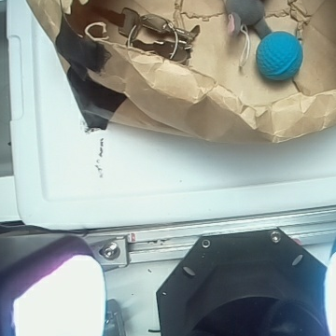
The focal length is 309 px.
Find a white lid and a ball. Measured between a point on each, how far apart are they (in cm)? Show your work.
White lid: at (229, 169), depth ≈ 28.8 cm
Ball: at (280, 57), depth ≈ 25.9 cm
Difference in the image plane ≈ 10.5 cm
Depth difference = 28.8 - 25.9 = 2.9 cm
Total distance = sqrt(difference in the image plane^2 + depth difference^2) = sqrt(10.5^2 + 2.9^2) = 10.9 cm
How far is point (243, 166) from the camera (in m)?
0.288
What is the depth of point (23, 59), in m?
0.301
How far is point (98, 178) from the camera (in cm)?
29.1
